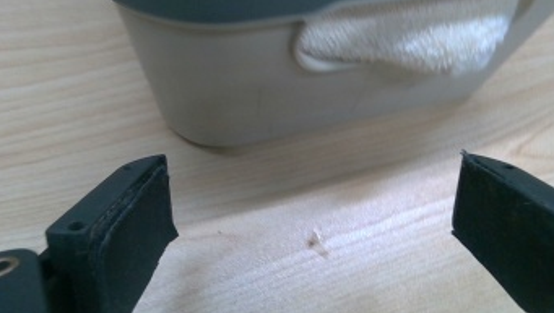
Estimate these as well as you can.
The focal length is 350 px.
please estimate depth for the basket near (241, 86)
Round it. Looks like 5 inches.
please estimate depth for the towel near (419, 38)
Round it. Looks like 4 inches.
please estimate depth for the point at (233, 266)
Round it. Looks like 5 inches.
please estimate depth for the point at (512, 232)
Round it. Looks like 3 inches.
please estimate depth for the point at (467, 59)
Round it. Looks like 4 inches.
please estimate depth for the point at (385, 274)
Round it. Looks like 5 inches.
